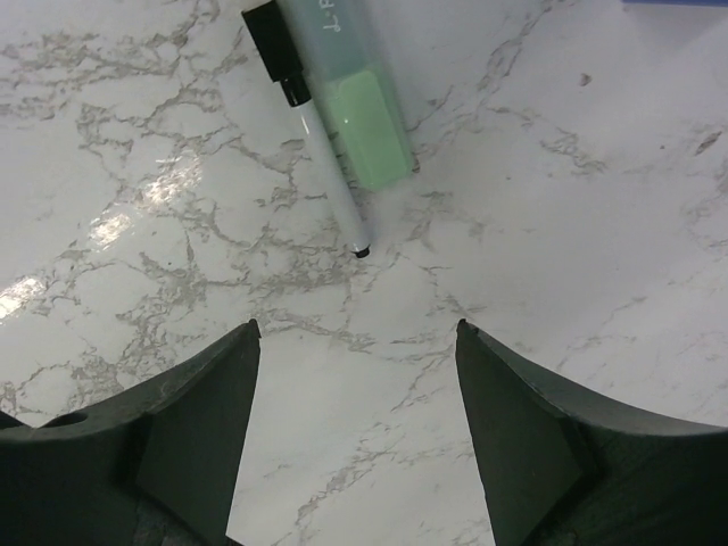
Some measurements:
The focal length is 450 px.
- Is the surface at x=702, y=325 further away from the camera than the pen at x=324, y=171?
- yes
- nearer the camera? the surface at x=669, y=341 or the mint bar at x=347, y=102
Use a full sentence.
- In this photo, of the surface at x=669, y=341 and the mint bar at x=347, y=102, the one closer to the camera is the mint bar at x=347, y=102.
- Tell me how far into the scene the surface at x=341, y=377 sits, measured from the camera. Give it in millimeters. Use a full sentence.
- Seen from the camera, the surface at x=341, y=377 lies at a depth of 246 millimeters.
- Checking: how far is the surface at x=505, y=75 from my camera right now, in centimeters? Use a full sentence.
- Relative to the camera, the surface at x=505, y=75 sits at a depth of 17.9 centimeters.
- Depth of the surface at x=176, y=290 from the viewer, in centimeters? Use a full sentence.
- In camera coordinates, the surface at x=176, y=290 has a depth of 20.0 centimeters.
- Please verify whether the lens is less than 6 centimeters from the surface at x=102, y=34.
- no
